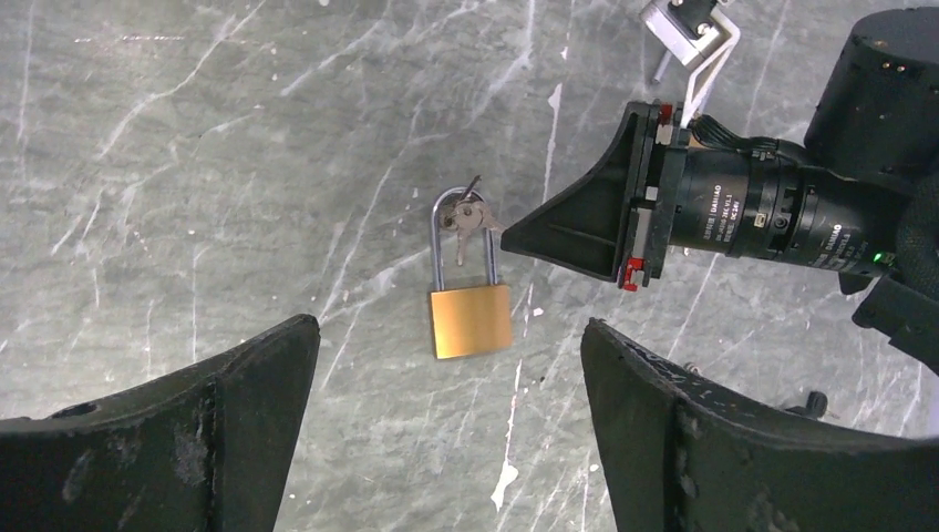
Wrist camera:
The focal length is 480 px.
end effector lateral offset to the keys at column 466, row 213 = 0.3 centimetres right.
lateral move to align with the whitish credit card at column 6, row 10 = No whitish credit card in view.
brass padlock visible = True.
